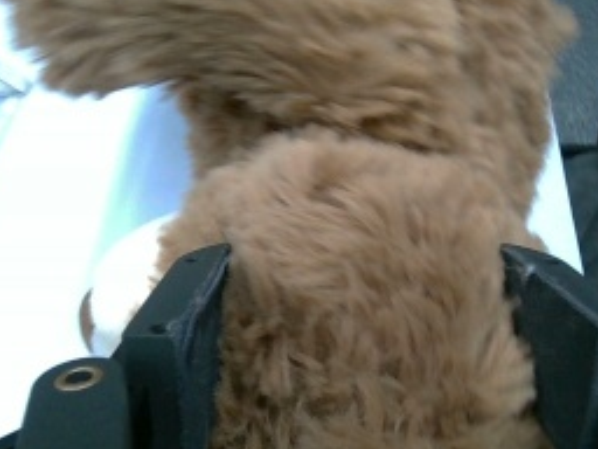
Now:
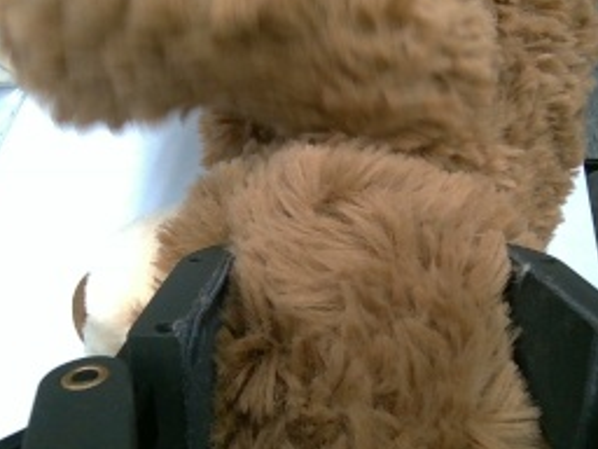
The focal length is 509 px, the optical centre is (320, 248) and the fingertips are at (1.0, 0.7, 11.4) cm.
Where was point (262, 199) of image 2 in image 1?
[256, 191]
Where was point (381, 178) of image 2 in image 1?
[369, 166]
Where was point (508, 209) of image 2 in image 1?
[487, 186]
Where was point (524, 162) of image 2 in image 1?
[495, 145]
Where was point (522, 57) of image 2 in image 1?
[484, 46]
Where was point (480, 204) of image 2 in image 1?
[460, 183]
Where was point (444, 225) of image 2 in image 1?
[430, 204]
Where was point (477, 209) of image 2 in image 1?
[458, 187]
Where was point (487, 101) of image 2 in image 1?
[455, 77]
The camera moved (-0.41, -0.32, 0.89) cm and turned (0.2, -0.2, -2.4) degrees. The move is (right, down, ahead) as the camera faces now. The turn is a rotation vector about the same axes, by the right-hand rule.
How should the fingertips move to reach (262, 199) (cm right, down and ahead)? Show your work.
In image 1: (256, 191)
Lens distortion: small
With the camera's turn undone = (256, 191) rotated by (-0.2, 0.2, 2.4) degrees = (260, 190)
Shift in y = 190 − 199 = -9 px, too small to triangulate
Depth by eye ≈ 10.5 cm
Right of the camera = (x − centre x) × depth ÷ focal length = (262 − 320) × 10.5 ÷ 509 = -1.2 cm
Down from the camera = (y − centre y) × depth ÷ focal length = (199 − 248) × 10.5 ÷ 509 = -1.0 cm
From the fingertips = (right, down, depth) − fingertips = (-1.2, -1.0, 10.5) − (1.0, 0.7, 11.4) = (-2.2, -1.7, -0.9) cm
Is that point where the fingertips would close? no
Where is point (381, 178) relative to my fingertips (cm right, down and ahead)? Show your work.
In image 1: (369, 166)
Lens distortion: small
With the camera's turn undone = (369, 166) rotated by (-0.2, 0.2, 2.4) degrees = (374, 170)
Shift in y = 170 − 178 = -8 px, too small to triangulate
Depth by eye ≈ 10.5 cm
Right of the camera = (x − centre x) × depth ÷ focal length = (381 − 320) × 10.5 ÷ 509 = 1.3 cm
Down from the camera = (y − centre y) × depth ÷ focal length = (178 − 248) × 10.5 ÷ 509 = -1.4 cm
From the fingertips = (right, down, depth) − fingertips = (1.3, -1.4, 10.5) − (1.0, 0.7, 11.4) = (0.3, -2.1, -0.9) cm
Is that point where the fingertips would close? no
